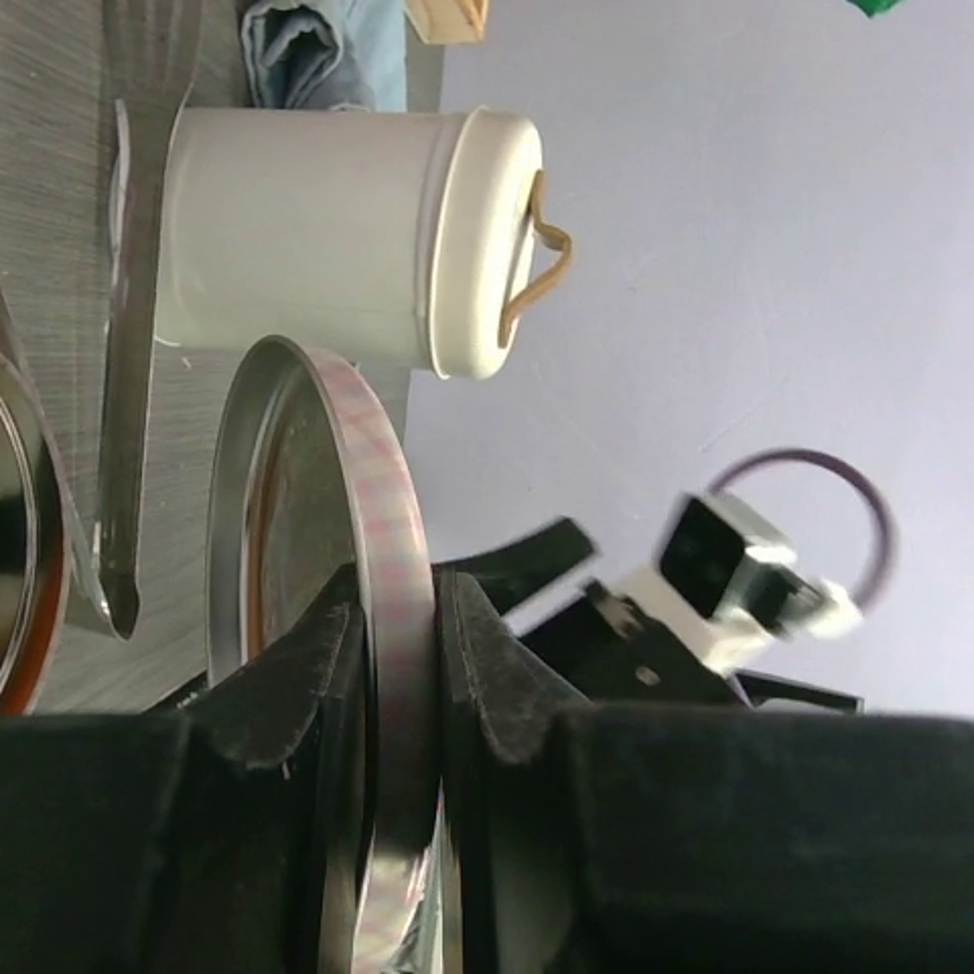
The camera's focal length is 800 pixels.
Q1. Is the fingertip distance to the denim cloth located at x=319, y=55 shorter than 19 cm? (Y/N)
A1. N

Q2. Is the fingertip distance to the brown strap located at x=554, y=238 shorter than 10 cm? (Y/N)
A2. N

